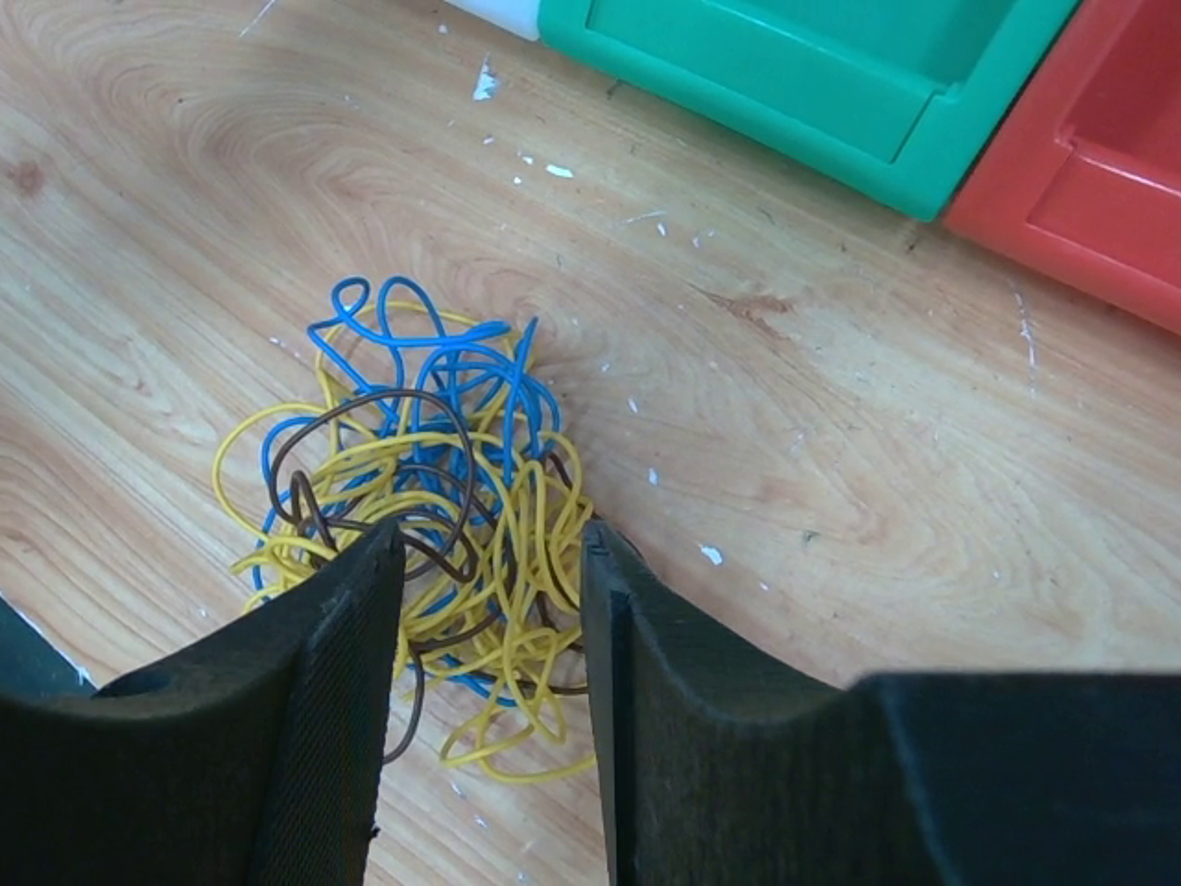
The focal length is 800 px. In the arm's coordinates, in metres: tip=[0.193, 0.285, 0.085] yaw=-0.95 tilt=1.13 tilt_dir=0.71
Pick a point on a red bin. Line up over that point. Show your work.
Red bin: pixel (1139, 189)
Where the gripper would land: (545, 570)
Error right in the image ≈ 0.135 m
Error up in the image ≈ 0.075 m
Image right, in the arm's axes = (cos(yaw), sin(yaw)) = (cos(-0.95), sin(-0.95)) = (0.582, -0.813)
Image up, in the arm's axes = (-sin(yaw), cos(yaw)) = (0.813, 0.582)
Move = error right × image right + error up × image up = 0.135 × (0.582, -0.813) + 0.075 × (0.813, 0.582) = (0.140, -0.066) m
Goal = tip + move = (0.193, 0.285) + (0.140, -0.066) = (0.333, 0.219) m
Distance to move = √(0.140² + (-0.066)²) = 0.155 m
Already lined up (within 0.02 m)? 0.155 ≥ 0.02, so no
